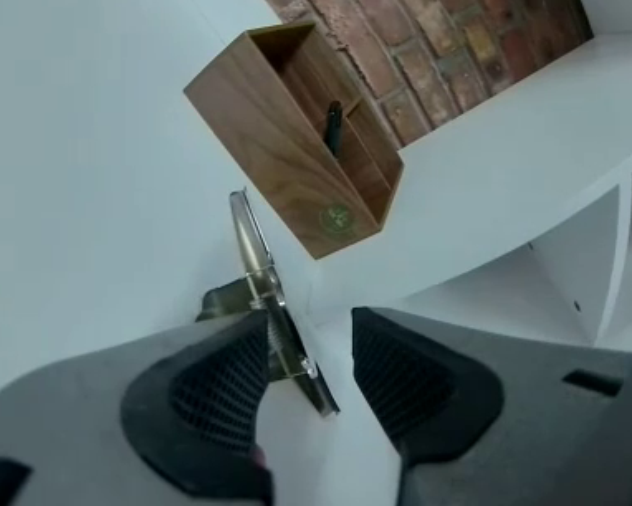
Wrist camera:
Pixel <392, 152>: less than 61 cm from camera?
Yes
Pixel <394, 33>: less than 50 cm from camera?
Yes
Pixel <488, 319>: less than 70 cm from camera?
Yes
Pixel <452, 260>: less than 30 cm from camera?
Yes
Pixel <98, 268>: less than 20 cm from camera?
Yes
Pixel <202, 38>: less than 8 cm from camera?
No
